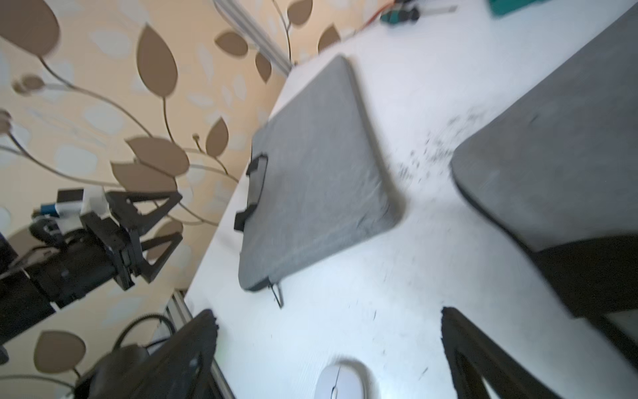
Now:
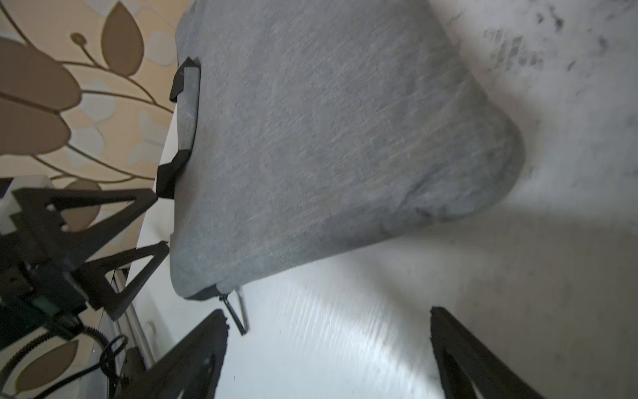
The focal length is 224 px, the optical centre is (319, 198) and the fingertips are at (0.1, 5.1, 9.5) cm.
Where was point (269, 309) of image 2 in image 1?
[297, 292]
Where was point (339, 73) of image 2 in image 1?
[339, 175]
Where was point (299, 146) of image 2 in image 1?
[321, 203]
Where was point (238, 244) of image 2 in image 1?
[286, 250]
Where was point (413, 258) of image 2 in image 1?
[366, 252]
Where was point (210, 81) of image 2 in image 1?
[274, 168]
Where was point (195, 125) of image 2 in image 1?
[261, 190]
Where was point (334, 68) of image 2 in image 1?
[337, 173]
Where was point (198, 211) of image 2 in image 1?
[263, 235]
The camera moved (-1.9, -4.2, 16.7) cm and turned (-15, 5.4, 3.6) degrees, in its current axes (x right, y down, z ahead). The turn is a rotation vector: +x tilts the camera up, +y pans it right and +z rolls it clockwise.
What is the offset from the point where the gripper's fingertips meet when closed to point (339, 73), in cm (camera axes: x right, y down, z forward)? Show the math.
Match in image 1: (339, 175)
Lens distortion: small, but non-square pixels can throw off triangulation
Depth ≈ 11.9 cm
Right of the camera ≈ 1.1 cm
Down from the camera ≈ -6.2 cm
Offset = (right, down, depth) - fingertips = (1.1, -6.2, 11.9) - (0.1, 5.1, 9.5) = (1.0, -11.3, 2.4) cm
Between the fingers? no
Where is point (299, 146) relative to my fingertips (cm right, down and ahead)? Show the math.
Match in image 1: (321, 203)
Lens distortion: small
Without the rotation = (321, 203) rotated by (15, -5.4, -3.6) degrees = (298, 144)
Shift in y = 144 - 146 = -2 px, too small to triangulate
Depth ≈ 13.1 cm
Right of the camera ≈ -1.1 cm
Down from the camera ≈ -2.8 cm
Offset = (right, down, depth) - fingertips = (-1.1, -2.8, 13.1) - (0.1, 5.1, 9.5) = (-1.2, -7.9, 3.6) cm
Between the fingers? no
